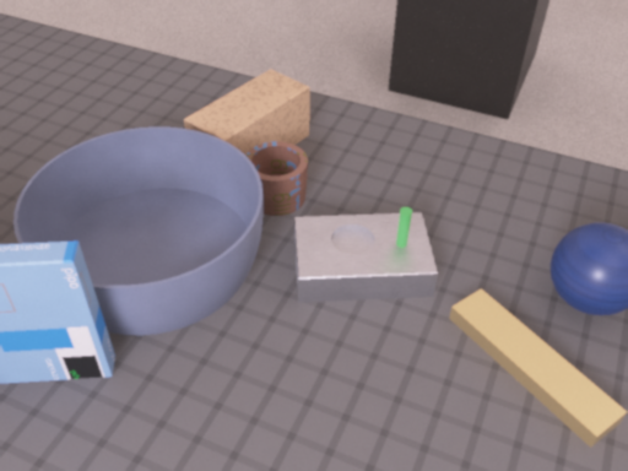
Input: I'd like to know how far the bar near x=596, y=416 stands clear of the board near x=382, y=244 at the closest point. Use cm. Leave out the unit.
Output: 1.6
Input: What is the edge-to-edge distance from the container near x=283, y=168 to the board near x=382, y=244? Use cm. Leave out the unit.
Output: 2.2
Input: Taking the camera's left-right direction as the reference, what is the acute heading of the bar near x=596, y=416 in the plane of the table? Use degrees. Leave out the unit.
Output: 54
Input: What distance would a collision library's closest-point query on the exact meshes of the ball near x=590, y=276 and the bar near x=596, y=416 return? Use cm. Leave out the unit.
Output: 2.7
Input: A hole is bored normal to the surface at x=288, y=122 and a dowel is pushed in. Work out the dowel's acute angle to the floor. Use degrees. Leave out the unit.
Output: 0
